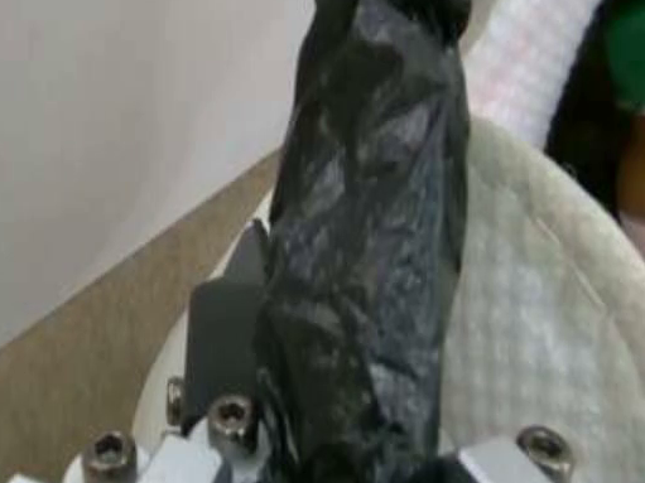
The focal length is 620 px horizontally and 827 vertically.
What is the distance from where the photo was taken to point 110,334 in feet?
1.616

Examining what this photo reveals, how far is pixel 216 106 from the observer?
21.14 inches

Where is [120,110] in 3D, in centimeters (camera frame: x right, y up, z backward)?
(-15.2, 7.4, -45.1)

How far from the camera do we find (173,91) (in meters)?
0.486

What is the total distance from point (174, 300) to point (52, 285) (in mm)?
108

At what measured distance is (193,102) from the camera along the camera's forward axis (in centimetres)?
51.2

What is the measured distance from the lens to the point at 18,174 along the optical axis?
0.399m

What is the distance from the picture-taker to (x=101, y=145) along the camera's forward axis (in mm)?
450

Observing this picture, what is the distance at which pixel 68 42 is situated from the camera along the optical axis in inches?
15.35

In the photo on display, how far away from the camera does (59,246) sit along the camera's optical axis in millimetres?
456

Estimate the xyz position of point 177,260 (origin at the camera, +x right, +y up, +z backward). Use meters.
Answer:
(-0.132, -0.013, -0.549)

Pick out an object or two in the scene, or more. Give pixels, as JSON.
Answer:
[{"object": "slipper", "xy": [568, 325]}]

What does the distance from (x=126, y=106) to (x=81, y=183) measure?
5.6 centimetres

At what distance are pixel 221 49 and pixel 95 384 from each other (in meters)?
0.228
